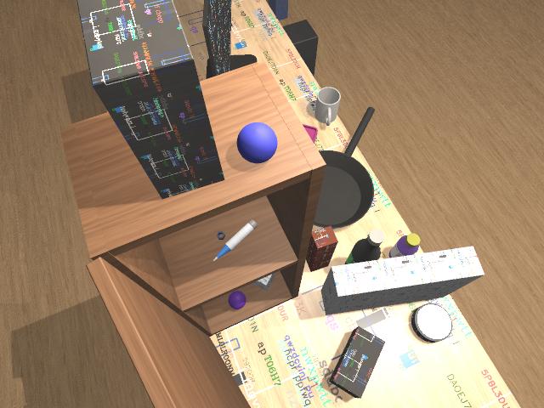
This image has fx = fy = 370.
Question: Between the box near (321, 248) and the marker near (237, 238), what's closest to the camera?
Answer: marker

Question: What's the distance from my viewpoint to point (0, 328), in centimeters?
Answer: 171.3

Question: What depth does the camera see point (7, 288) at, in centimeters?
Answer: 179.4

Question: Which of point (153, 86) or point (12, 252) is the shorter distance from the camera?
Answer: point (153, 86)

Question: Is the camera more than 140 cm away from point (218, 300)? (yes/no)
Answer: no

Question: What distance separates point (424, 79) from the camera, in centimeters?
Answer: 234.0

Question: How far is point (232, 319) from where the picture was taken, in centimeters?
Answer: 88.7

